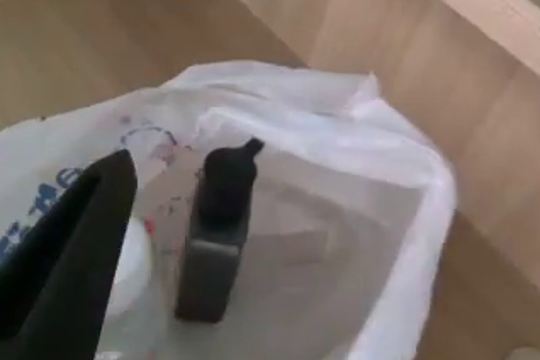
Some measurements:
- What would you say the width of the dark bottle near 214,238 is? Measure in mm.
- approx. 35 mm
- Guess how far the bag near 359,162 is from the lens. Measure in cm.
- approx. 33.4 cm
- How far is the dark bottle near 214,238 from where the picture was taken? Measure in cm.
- approx. 32.2 cm
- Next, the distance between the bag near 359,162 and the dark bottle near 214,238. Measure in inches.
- approx. 3.8 in
